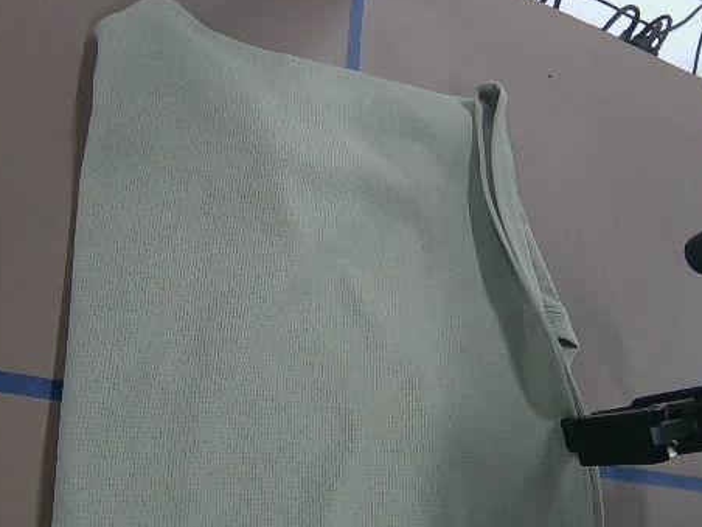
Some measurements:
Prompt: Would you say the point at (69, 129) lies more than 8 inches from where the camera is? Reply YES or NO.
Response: YES

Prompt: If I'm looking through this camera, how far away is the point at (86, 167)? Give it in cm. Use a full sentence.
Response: From the lens, the point at (86, 167) is about 39.2 centimeters away.

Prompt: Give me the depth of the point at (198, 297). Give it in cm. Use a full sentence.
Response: Looking through the camera, the point at (198, 297) is about 39.6 centimeters away.

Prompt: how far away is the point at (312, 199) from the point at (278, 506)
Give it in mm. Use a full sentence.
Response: The distance separating the point at (278, 506) and the point at (312, 199) is roughly 187 millimeters.

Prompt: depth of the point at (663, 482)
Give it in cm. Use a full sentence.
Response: In this image, the depth of the point at (663, 482) is roughly 52.4 centimeters.

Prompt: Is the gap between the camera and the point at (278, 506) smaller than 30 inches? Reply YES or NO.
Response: YES

